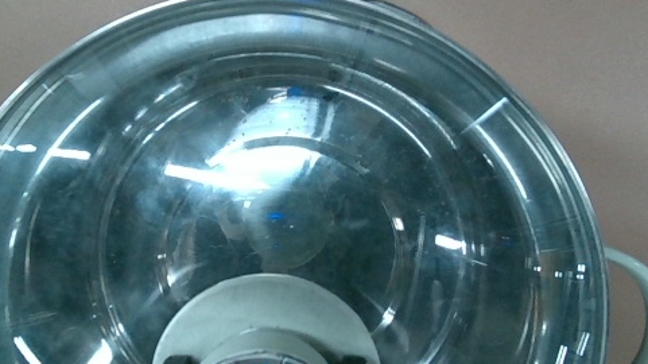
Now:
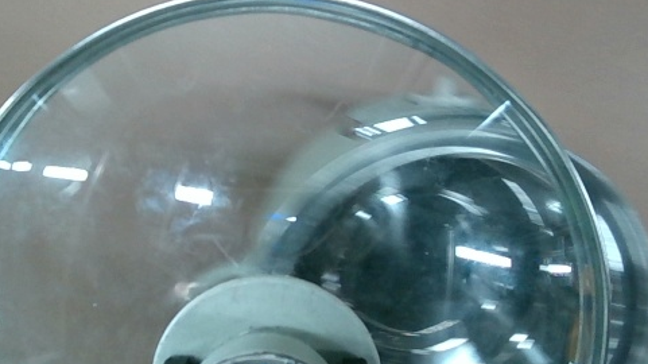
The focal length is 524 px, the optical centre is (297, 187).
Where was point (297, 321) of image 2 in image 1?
moved
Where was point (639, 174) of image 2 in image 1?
[602, 147]
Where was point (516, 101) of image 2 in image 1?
moved
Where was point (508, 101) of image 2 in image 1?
moved
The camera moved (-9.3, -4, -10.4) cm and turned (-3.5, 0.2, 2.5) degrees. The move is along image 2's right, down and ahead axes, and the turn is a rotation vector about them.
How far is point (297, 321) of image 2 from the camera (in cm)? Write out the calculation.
Same point in image 1: it moved, so can't triangulate
Depth by eye ~ 15.2 cm
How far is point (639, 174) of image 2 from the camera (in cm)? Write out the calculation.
Same point in image 1: (602, 147)
Lens distortion: small
Without the rotation = (602, 147) rotated by (3.5, -0.2, -2.5) degrees = (599, 101)
Parallax in y = 101 - 174 = -73 px
Pixels from centre = 101 - 187 = -86 px
Depth = (focal length * move down - pixels from centre * move ahead) / parallax = (524 * (-4) - (-86) * (-10.4)) / (-73) = (-2096 - 894.4) / (-73) = -2990.4 / (-73) = 41.0 cm
